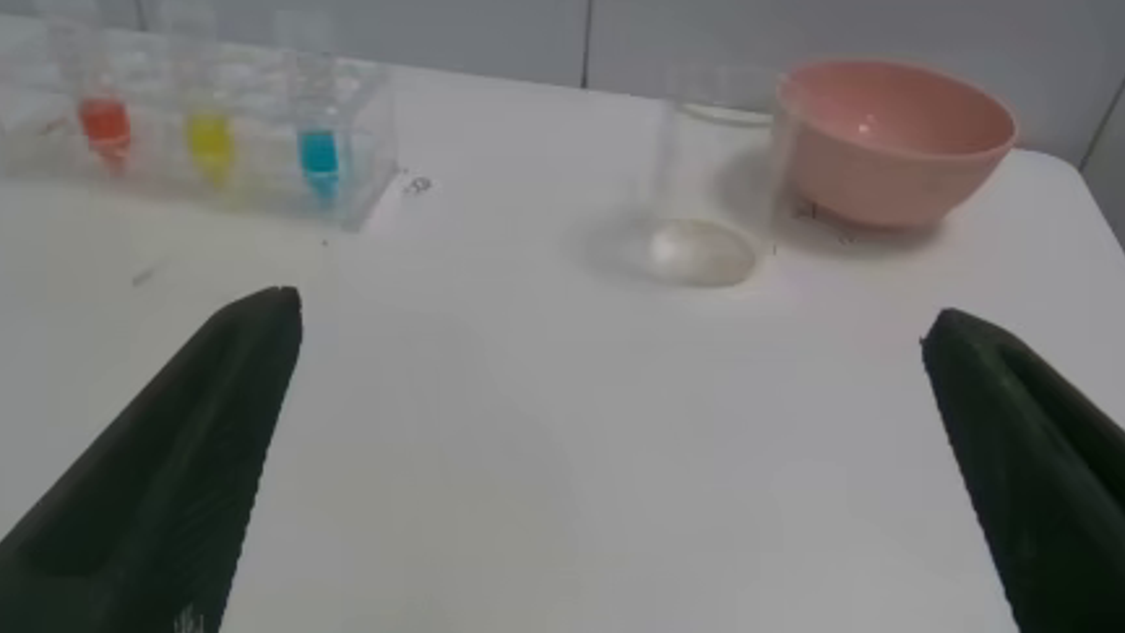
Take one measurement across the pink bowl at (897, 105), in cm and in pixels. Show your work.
Real size ≈ 12.9 cm
Edges: (774, 129), (1001, 161)
Size in pixels = √((1001 - 774)² + (161 - 129)²) = 229 px
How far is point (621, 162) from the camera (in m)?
0.610
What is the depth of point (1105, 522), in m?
0.082
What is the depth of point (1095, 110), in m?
0.636
